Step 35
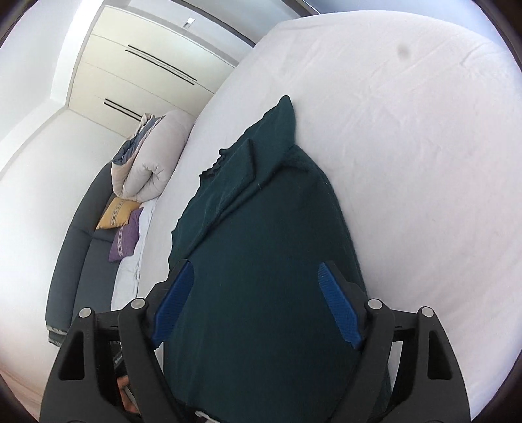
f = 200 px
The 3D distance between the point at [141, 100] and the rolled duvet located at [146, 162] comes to 5 feet.
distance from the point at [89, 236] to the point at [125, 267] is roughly 2 feet
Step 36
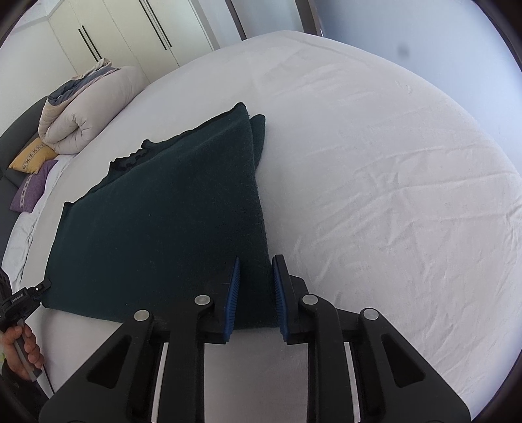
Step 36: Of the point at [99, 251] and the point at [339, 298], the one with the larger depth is the point at [99, 251].
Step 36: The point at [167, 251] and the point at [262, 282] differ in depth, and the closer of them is the point at [262, 282].
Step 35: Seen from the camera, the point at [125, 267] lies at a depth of 4 feet.
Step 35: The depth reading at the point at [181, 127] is 4 feet.
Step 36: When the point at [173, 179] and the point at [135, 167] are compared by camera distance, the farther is the point at [135, 167].
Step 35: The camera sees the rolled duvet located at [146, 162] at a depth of 3 feet.
